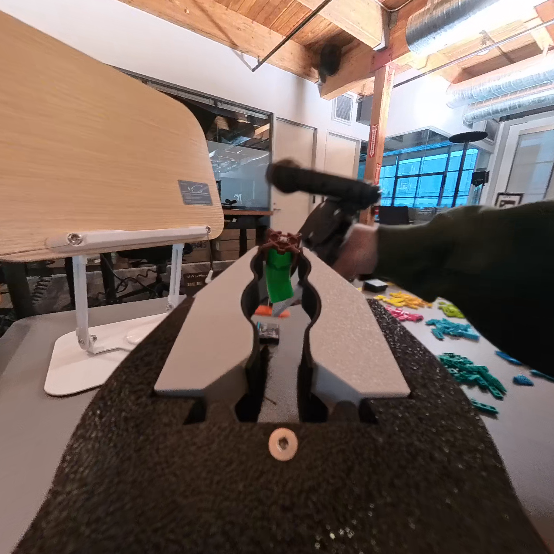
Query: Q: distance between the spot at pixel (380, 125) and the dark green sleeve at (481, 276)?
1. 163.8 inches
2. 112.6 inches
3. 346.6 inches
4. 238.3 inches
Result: 1. 163.8 inches
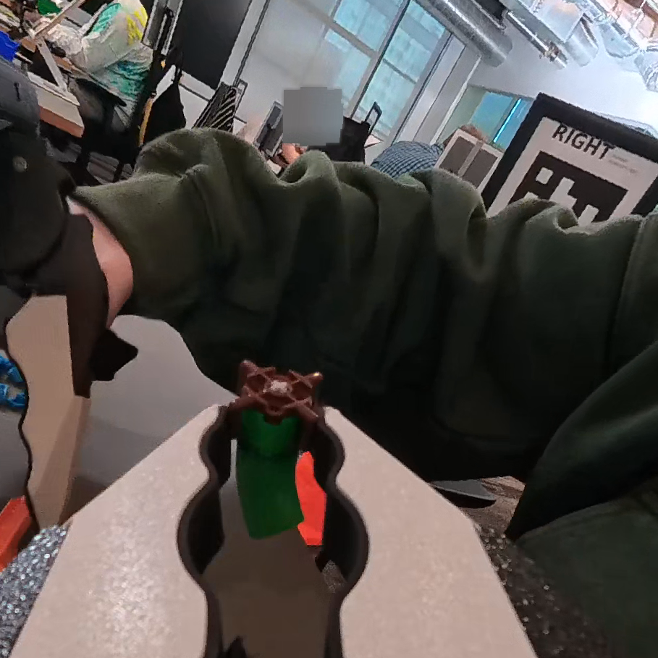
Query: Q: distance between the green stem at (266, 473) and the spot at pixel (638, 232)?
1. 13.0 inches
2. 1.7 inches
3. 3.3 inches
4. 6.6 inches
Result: 1. 13.0 inches
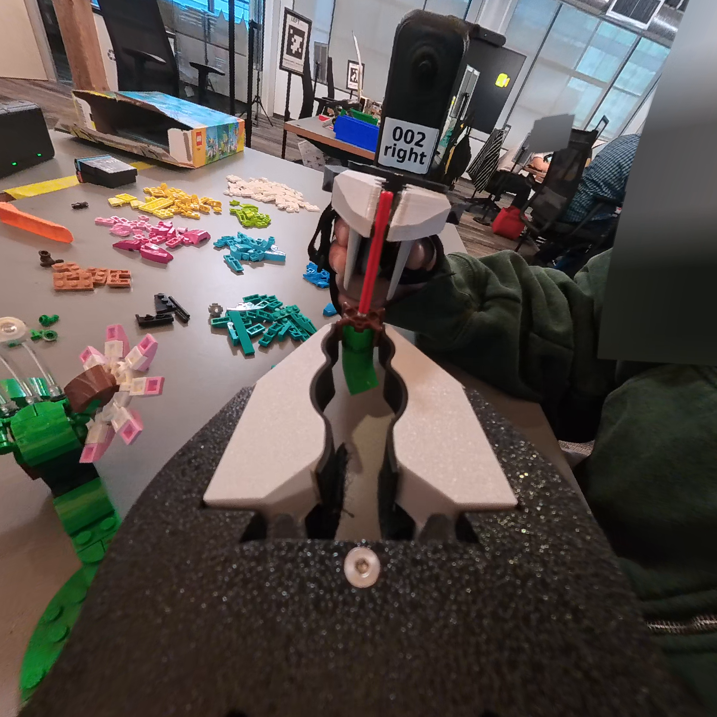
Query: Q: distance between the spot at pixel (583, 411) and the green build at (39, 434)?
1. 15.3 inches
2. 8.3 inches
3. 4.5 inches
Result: 1. 15.3 inches
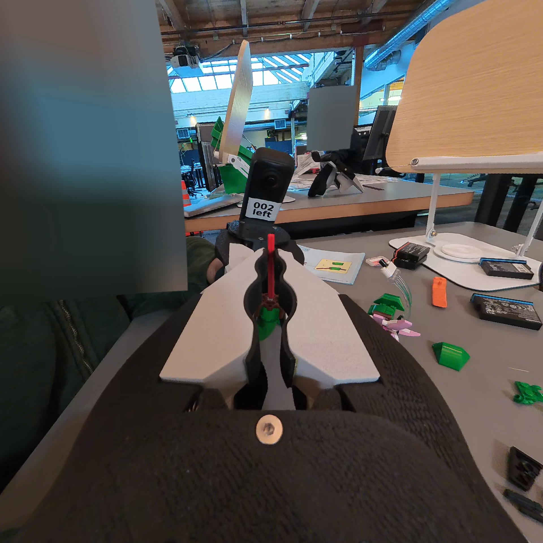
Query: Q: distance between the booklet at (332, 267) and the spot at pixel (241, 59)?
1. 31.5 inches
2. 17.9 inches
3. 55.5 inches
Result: 2. 17.9 inches
